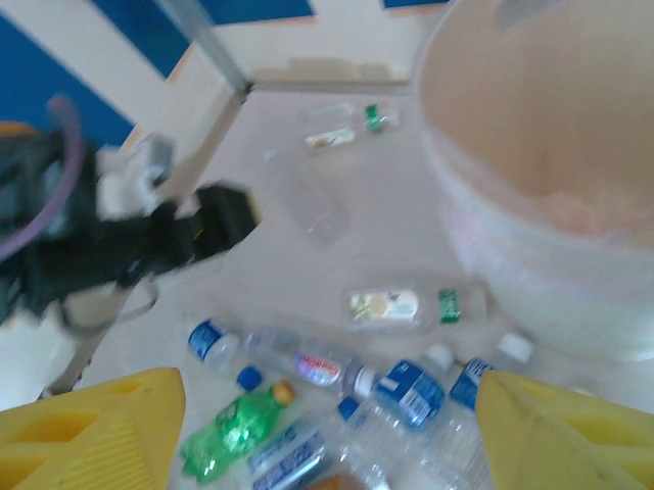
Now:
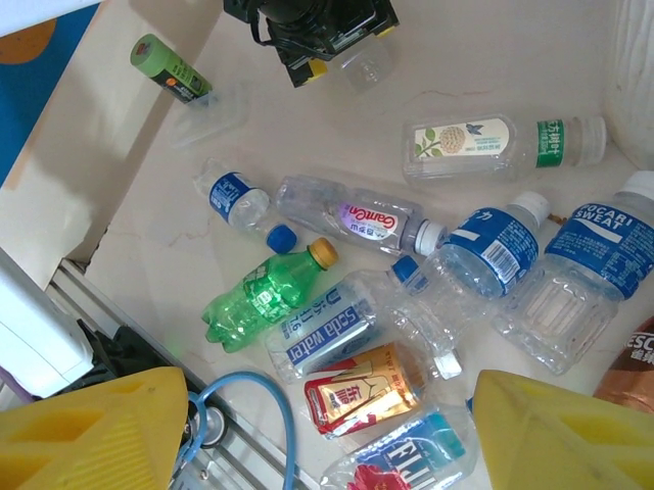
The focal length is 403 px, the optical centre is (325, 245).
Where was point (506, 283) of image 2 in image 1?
[421, 423]
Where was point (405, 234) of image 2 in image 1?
[347, 377]
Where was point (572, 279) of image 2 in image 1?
[466, 420]
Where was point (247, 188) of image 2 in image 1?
[221, 334]
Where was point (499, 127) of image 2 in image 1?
[411, 296]
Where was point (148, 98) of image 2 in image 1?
hidden
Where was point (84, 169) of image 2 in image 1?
[73, 307]
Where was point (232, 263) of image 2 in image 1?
[206, 397]
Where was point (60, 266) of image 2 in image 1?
[40, 398]
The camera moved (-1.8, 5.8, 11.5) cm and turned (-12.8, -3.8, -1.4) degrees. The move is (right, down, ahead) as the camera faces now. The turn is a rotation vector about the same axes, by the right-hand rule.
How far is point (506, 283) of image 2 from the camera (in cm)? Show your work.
Match in image 1: (421, 423)
Lens distortion: small
Corrected for the turn = (421, 423) rotated by (12.8, 3.8, 1.4) degrees = (439, 328)
Parallax in x = 439 - 506 = -67 px
Pixels from centre = 439 - 325 = 114 px
Depth = (focal length * move right - pixels from centre * move ahead) / parallax = (403 * (-1.8) - 114 * 11.5) / (-67) = (-725.4 - 1311) / (-67) = -2036.4 / (-67) = 30.4 cm
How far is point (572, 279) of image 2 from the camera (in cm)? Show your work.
Match in image 1: (466, 420)
Lens distortion: small
Corrected for the turn = (466, 420) rotated by (12.8, 3.8, 1.4) degrees = (483, 327)
Parallax in x = 483 - 572 = -89 px
Pixels from centre = 483 - 325 = 158 px
Depth = (focal length * move right - pixels from centre * move ahead) / parallax = (403 * (-1.8) - 158 * 11.5) / (-89) = (-725.4 - 1817) / (-89) = -2542.4 / (-89) = 28.6 cm
